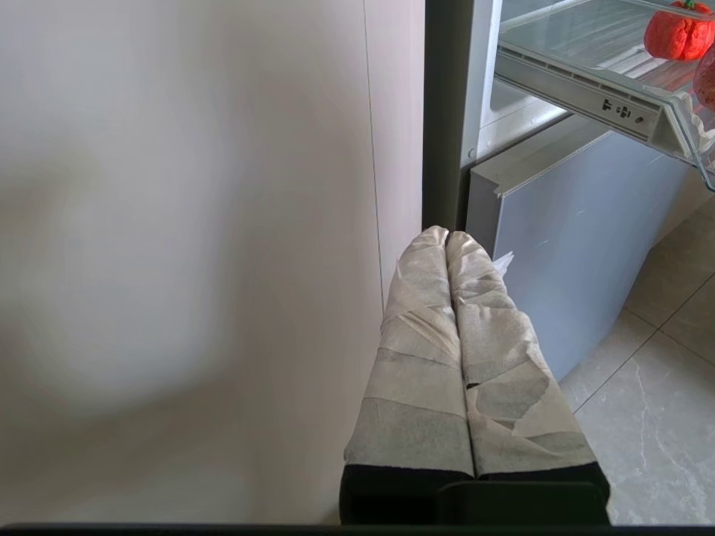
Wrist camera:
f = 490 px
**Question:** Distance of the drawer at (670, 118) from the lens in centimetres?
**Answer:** 40.1 centimeters

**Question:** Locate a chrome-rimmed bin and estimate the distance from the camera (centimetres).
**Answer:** I can't find the chrome-rimmed bin in this picture.

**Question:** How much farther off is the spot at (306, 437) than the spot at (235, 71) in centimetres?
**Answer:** 35.9 centimeters

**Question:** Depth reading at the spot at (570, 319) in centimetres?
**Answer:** 93.1 centimeters

